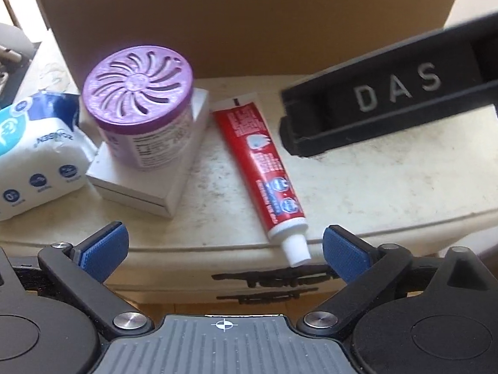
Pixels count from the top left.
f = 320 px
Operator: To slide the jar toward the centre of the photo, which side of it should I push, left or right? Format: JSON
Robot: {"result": "left"}
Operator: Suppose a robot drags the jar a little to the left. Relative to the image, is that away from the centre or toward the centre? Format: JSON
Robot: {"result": "away from the centre"}
